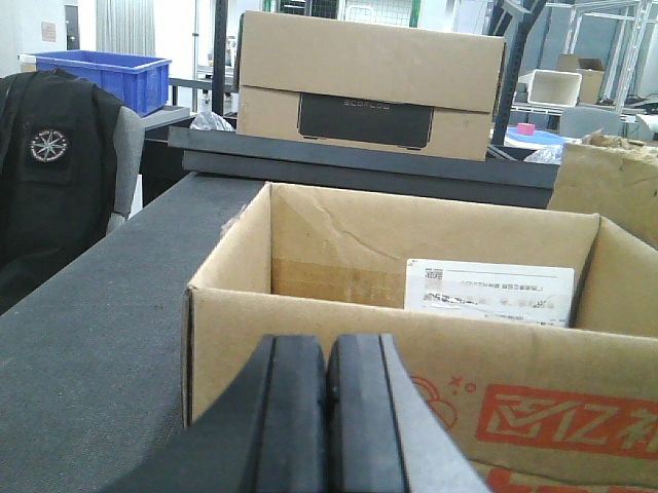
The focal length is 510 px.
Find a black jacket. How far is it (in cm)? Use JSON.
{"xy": [51, 175], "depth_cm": 104.2}
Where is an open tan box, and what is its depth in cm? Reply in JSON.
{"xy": [463, 350], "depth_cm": 19.0}
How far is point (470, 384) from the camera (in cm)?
19.4
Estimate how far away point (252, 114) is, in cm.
97.5
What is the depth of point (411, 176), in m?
0.945
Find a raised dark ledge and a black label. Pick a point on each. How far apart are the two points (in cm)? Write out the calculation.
Raised dark ledge: pixel (360, 165), depth: about 93.9 cm
Black label: pixel (365, 120), depth: about 96.1 cm
Gap across the image: about 8.9 cm
Depth gap = 96.1 - 93.9 = 2.2 cm
Distance = sqrt(gap across the image^2 + depth gap^2) = sqrt(8.9^2 + 2.2^2) = 9.2 cm
